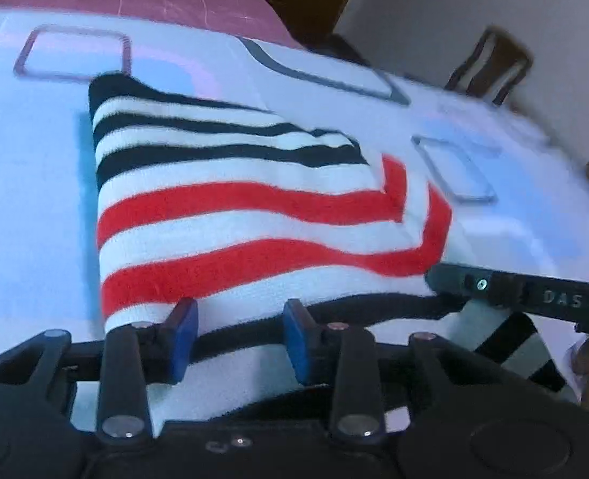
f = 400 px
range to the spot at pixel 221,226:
0.183 m
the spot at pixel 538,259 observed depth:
0.397 m
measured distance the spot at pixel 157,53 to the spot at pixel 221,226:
0.261 m
